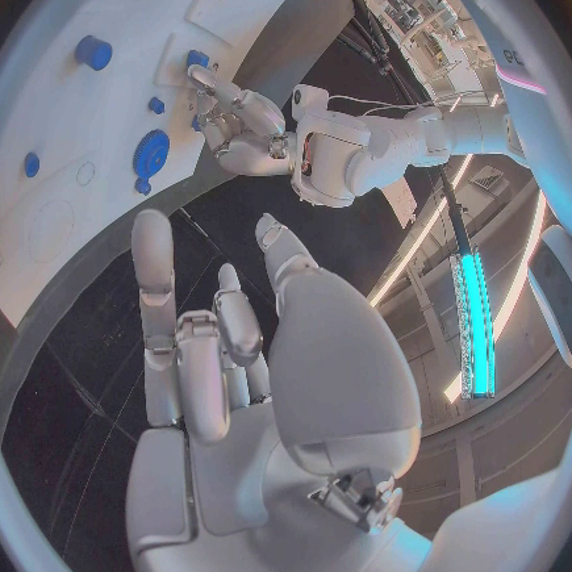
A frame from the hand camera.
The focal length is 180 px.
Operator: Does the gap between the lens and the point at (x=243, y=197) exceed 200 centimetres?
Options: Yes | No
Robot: No
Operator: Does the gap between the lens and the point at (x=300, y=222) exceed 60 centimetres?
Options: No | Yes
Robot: Yes
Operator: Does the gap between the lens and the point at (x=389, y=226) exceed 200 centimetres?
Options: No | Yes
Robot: No
